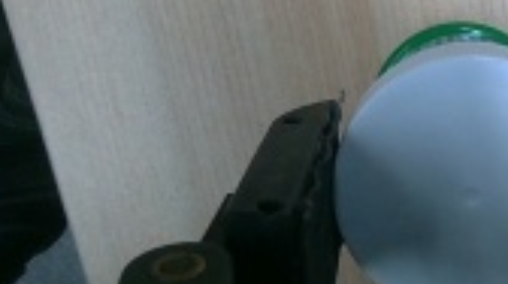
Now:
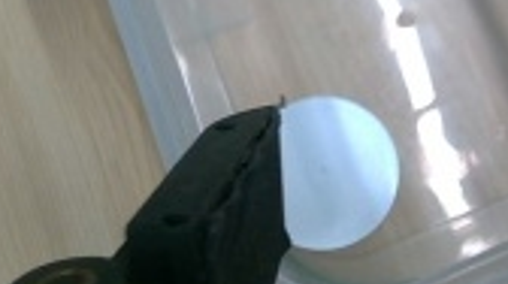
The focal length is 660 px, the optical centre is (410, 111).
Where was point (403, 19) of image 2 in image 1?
out of view
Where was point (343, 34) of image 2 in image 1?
out of view
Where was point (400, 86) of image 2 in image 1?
out of view
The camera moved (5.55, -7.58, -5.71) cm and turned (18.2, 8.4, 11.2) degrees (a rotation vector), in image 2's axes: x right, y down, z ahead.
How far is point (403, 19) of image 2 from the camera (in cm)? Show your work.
In image 1: out of view, so can't triangulate
Depth by eye ~ 23.7 cm
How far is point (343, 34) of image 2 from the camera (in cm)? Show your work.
In image 1: out of view, so can't triangulate
Depth by eye ~ 23.4 cm
